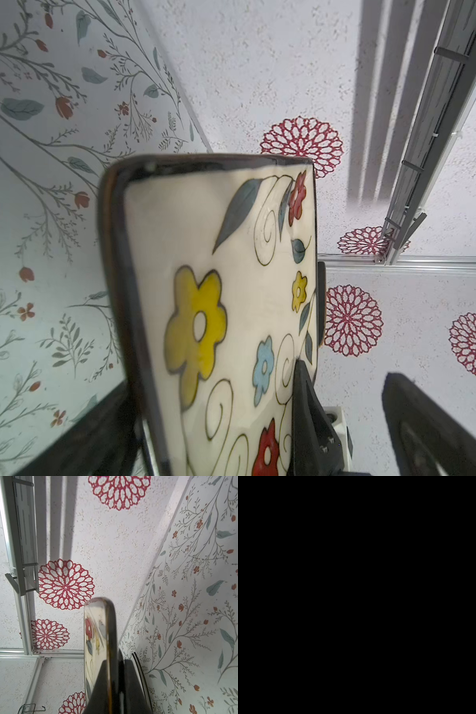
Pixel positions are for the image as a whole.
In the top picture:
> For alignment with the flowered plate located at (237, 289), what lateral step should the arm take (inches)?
Best guess: 0.5 in left.
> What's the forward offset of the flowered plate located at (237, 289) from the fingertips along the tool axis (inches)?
About 1.4 in, forward only.
